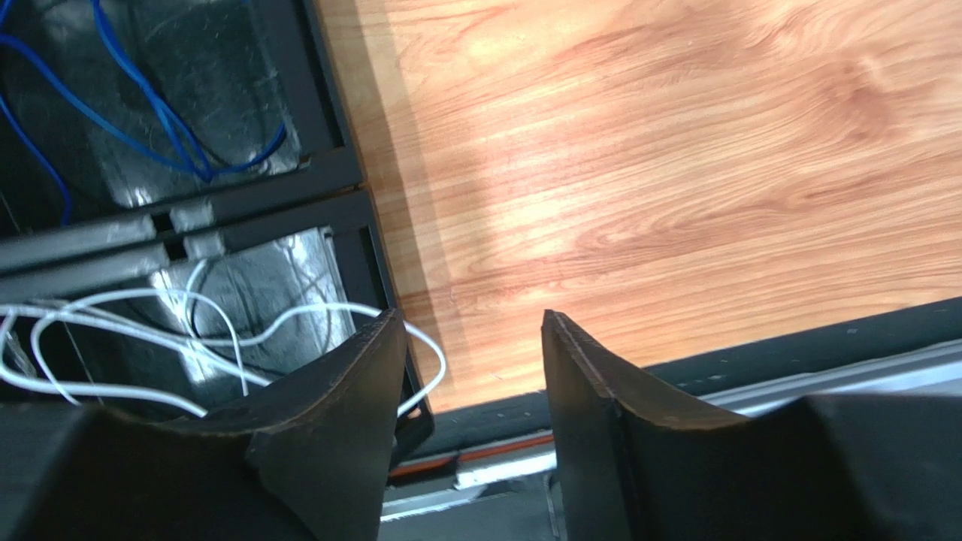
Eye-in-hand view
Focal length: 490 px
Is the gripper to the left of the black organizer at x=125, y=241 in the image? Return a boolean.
False
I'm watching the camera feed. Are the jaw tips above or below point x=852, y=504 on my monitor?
Above
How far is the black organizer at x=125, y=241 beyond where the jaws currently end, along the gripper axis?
Around 21 millimeters
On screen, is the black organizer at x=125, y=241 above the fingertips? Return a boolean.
True
